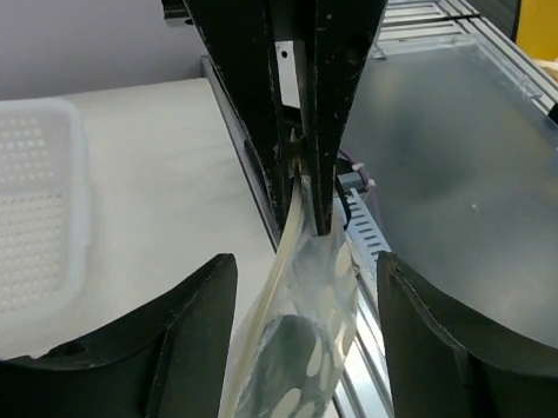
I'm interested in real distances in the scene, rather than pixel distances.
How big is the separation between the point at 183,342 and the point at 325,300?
0.371 ft

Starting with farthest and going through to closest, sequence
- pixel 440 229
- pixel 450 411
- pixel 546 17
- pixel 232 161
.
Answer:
pixel 546 17
pixel 232 161
pixel 440 229
pixel 450 411

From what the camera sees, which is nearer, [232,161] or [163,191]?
[163,191]

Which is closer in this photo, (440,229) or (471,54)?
(440,229)

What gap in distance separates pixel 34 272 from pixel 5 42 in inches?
13.40

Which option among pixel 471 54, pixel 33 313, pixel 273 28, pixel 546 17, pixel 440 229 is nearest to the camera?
pixel 273 28

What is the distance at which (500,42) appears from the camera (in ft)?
2.827

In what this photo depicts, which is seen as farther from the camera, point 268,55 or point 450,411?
point 268,55

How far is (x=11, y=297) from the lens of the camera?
0.468 meters

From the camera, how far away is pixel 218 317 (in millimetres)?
121

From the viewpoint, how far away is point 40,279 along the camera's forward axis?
0.482 meters

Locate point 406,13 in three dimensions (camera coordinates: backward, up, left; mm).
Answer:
(-904, 392, -256)

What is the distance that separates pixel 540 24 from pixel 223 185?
1323 mm

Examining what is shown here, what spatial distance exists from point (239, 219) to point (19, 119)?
0.259m

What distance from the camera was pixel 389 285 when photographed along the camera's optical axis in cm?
12.5

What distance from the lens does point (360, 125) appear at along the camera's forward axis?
26.58 inches

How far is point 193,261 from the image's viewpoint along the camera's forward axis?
0.512 meters

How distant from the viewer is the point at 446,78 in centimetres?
77.3

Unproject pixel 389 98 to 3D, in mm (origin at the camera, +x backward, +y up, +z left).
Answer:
(-723, 176, -176)

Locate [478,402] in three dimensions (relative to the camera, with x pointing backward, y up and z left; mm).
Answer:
(-59, -25, -26)

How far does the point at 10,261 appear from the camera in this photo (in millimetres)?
492

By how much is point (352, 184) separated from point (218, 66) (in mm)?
483

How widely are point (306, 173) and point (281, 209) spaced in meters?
0.016
